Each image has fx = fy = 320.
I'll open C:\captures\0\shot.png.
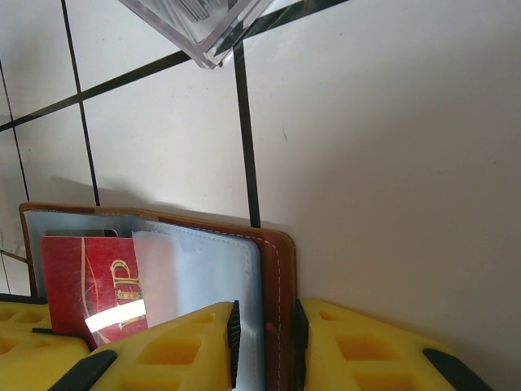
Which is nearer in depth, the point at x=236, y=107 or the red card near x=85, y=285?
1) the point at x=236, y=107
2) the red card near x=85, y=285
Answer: 1
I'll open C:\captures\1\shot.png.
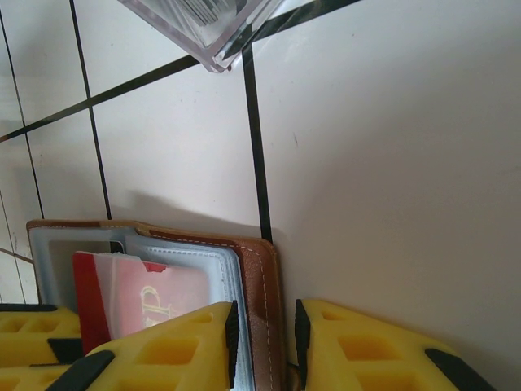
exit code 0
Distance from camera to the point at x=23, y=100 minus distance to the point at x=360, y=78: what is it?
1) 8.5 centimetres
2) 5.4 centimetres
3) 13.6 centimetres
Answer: 3
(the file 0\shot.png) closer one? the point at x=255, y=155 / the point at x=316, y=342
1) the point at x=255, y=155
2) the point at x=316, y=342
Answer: 2
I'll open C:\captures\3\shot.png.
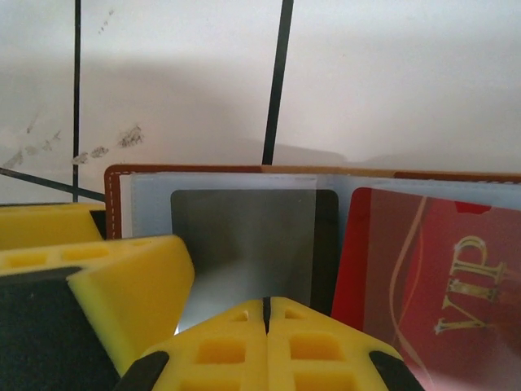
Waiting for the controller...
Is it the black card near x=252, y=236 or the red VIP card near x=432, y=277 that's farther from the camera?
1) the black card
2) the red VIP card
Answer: 1
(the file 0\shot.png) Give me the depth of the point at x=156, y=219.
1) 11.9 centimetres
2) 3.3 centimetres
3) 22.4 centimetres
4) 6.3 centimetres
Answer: 1
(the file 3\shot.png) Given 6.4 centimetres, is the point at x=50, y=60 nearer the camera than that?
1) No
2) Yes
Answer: 1
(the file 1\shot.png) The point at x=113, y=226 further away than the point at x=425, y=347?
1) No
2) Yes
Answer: 2
